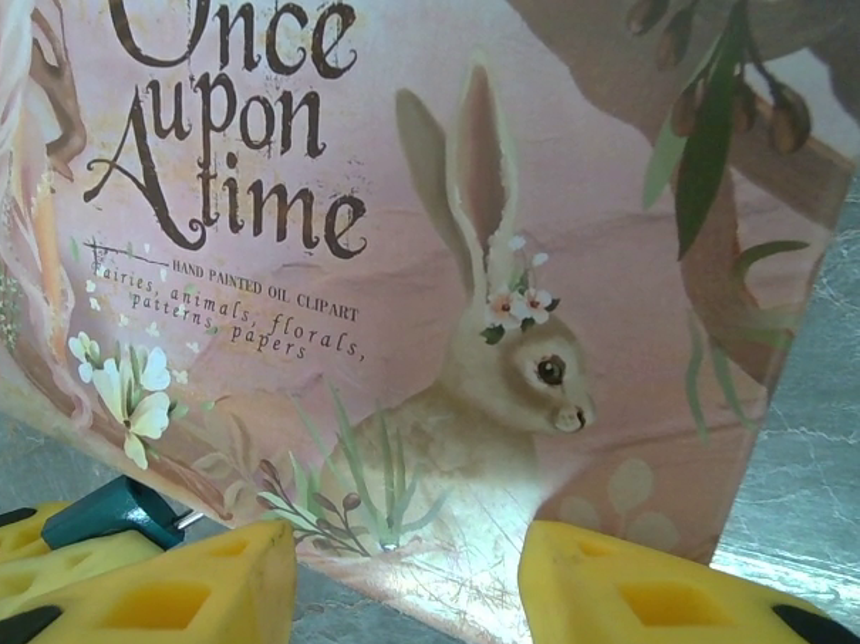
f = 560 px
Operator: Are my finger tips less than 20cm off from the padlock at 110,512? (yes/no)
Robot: yes
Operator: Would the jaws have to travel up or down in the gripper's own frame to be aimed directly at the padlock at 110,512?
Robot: down
